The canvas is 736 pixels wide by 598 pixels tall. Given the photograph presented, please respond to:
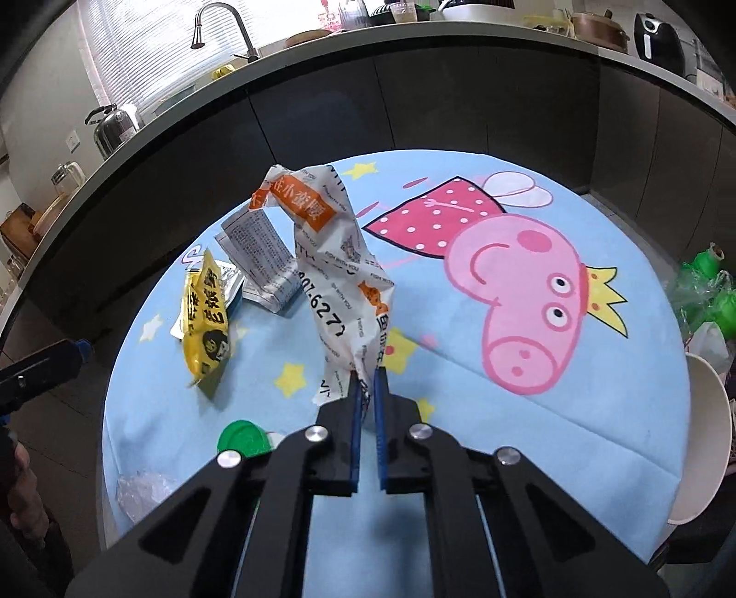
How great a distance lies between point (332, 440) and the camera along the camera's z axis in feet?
0.255

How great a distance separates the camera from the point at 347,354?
12.9cm

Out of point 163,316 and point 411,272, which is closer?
point 411,272

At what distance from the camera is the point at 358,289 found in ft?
0.434

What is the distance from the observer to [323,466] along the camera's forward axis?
70mm

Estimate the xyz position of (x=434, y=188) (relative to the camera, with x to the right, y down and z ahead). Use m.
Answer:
(0.068, -0.122, 0.271)

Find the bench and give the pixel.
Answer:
[598,437]

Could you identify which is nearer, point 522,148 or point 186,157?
point 186,157

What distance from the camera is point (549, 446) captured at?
109mm

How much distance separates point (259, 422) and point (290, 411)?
23 millimetres

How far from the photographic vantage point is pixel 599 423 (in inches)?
4.10

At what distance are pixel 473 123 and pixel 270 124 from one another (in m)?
0.611

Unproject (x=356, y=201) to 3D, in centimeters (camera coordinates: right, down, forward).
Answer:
(-1.3, -11.3, 29.0)

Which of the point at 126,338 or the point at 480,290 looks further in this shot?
the point at 126,338

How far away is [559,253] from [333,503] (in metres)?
0.226

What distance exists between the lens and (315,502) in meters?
0.122

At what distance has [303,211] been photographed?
0.415 feet

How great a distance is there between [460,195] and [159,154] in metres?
0.789

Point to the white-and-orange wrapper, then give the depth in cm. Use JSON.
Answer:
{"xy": [331, 258], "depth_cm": 12.9}
